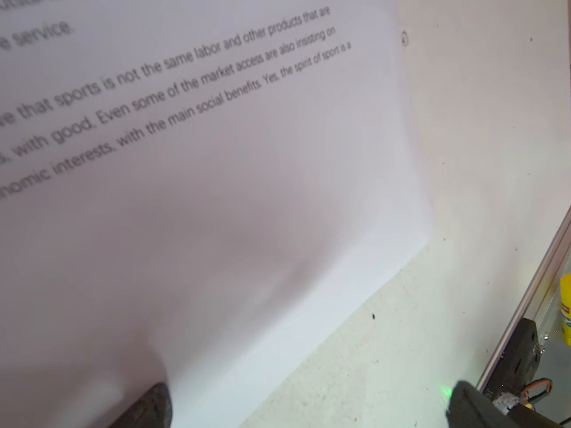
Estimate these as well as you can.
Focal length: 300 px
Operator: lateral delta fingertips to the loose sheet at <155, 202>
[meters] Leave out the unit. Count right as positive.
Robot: -0.044
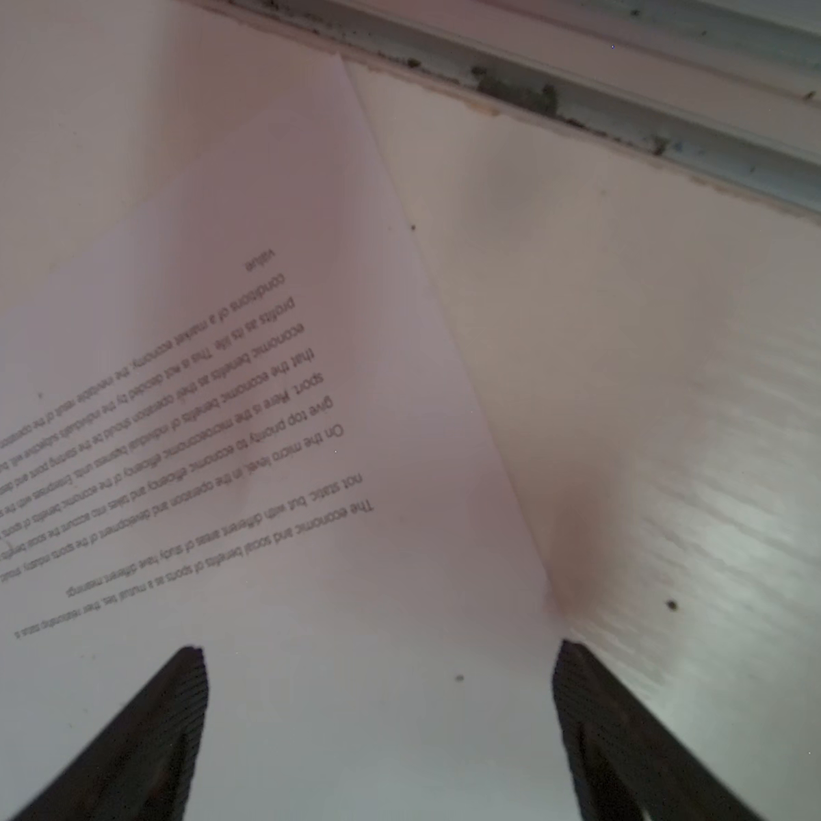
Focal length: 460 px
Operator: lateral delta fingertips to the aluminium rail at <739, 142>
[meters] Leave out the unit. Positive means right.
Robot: 0.075
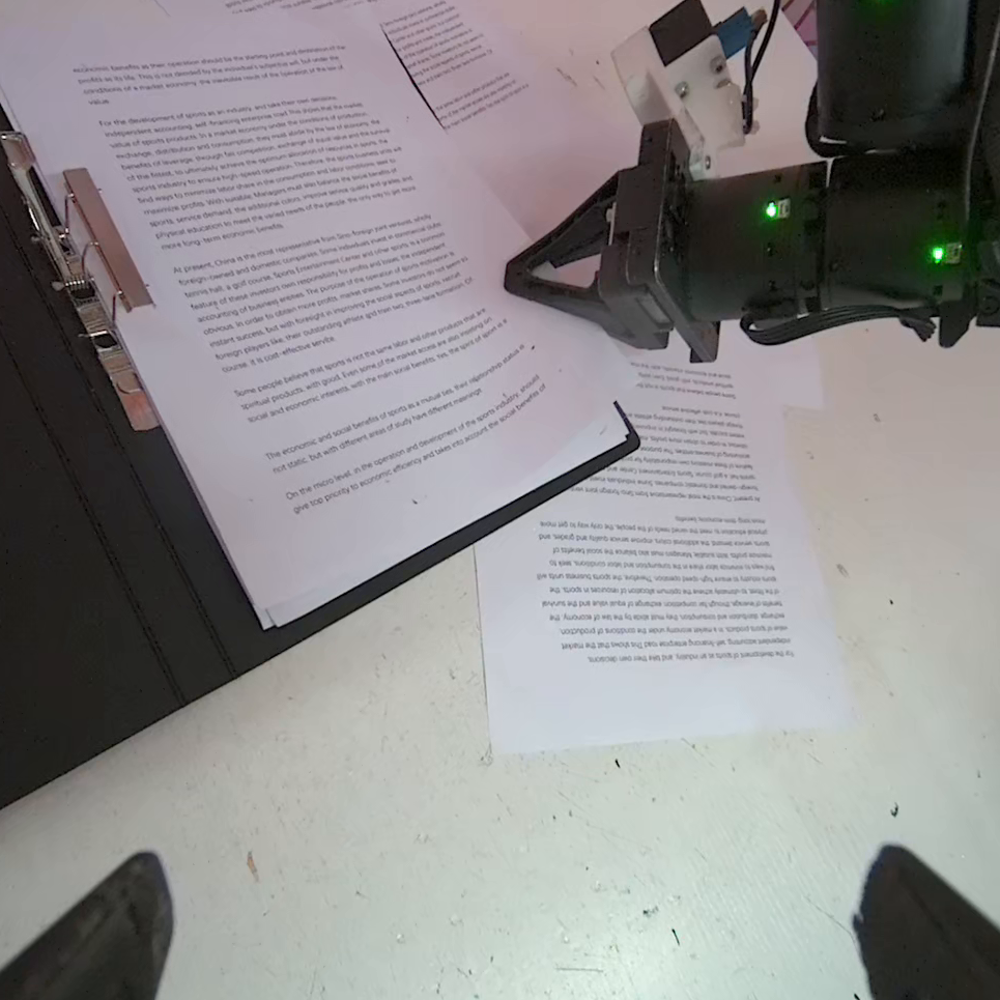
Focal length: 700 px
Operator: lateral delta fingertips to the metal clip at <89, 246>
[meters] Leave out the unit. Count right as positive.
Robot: -0.176
